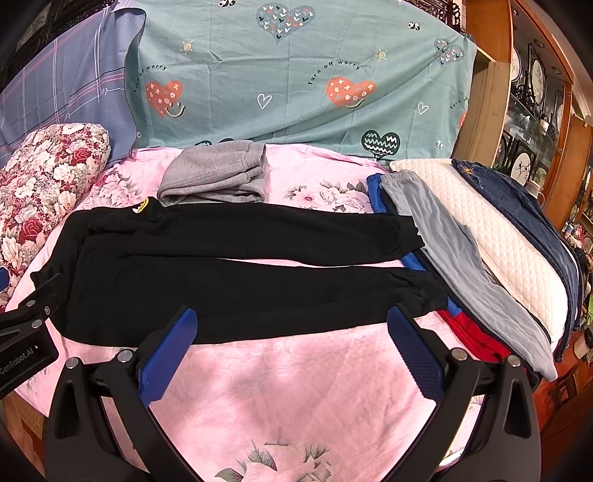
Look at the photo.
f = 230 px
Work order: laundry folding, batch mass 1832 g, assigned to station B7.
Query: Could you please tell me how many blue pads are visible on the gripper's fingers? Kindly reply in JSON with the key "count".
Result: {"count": 2}
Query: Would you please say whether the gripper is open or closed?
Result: It is open.
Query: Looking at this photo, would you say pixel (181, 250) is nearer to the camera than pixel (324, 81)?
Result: Yep.
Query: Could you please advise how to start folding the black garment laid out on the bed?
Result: Lay one leg over the other.
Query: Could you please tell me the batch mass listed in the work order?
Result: The batch mass listed is 1832 g.
